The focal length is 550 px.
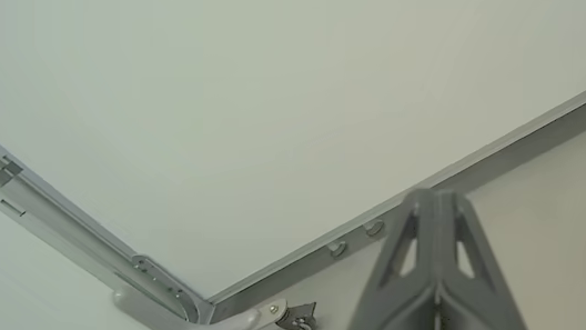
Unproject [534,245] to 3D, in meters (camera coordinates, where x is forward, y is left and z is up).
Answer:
(0.711, -0.334, -0.113)

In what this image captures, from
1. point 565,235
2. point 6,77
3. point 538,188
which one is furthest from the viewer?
point 6,77

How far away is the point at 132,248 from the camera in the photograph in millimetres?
1069

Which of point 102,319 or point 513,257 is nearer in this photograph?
point 513,257

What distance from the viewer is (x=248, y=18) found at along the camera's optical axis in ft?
2.576

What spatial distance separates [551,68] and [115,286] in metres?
0.768

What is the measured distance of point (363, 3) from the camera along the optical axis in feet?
2.435

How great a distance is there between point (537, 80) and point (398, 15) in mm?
229

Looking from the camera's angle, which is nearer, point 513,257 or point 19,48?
point 513,257

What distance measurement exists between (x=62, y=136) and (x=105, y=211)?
153 mm

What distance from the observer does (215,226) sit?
3.325 ft

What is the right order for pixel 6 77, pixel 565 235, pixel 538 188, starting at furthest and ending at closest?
pixel 6 77 > pixel 538 188 > pixel 565 235

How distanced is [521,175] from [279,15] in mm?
449

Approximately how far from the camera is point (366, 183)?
35.77 inches

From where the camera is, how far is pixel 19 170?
98.6 cm

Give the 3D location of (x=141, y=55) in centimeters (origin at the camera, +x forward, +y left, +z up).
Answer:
(84.4, 21.2, 15.8)

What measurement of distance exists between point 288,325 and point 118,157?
388mm

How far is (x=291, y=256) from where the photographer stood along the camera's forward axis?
1.030 meters

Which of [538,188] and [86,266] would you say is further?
[86,266]

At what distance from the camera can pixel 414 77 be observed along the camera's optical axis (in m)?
0.786

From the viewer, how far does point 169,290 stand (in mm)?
1062

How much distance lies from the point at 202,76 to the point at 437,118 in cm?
35.7

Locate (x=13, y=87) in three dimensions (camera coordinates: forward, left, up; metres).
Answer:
(0.910, 0.408, 0.116)
